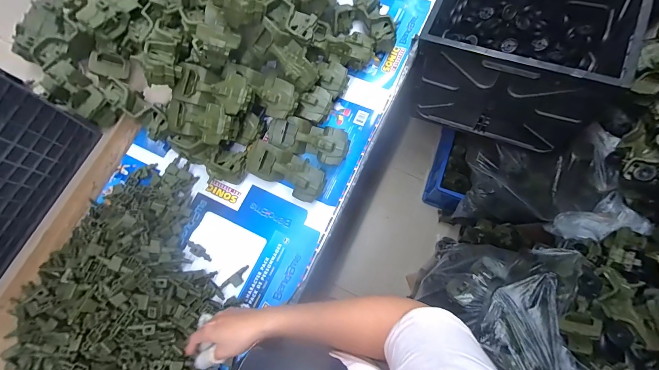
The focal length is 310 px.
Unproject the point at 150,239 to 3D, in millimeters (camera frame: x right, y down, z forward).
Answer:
(-352, 107, 605)

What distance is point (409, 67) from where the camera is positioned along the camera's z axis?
78.1 centimetres

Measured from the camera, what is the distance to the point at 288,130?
0.69 meters

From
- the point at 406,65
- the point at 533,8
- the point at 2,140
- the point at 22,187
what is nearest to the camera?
the point at 2,140

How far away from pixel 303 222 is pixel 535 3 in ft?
3.16

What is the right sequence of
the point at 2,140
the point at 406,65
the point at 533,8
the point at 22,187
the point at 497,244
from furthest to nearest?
1. the point at 497,244
2. the point at 533,8
3. the point at 406,65
4. the point at 22,187
5. the point at 2,140

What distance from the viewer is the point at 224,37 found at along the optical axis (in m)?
0.57

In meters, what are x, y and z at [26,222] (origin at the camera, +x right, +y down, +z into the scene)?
(-0.633, 0.077, 0.641)

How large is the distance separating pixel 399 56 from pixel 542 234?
0.78 meters

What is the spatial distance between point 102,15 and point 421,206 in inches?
50.12

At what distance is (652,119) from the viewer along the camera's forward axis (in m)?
0.87

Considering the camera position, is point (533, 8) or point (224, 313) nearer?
point (224, 313)

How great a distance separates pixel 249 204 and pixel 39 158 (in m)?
0.42

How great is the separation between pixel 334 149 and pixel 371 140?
115mm

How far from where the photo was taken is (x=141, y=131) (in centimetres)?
73.0

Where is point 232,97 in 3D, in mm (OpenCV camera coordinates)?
(-187, -169, 591)

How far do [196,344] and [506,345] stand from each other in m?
0.68

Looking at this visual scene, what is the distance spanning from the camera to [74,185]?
2.282 ft

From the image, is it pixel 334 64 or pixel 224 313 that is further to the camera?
pixel 334 64

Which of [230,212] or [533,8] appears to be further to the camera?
[533,8]

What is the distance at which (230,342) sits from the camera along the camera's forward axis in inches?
15.85

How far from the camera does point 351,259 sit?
1.44 m

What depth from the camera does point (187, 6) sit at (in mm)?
704
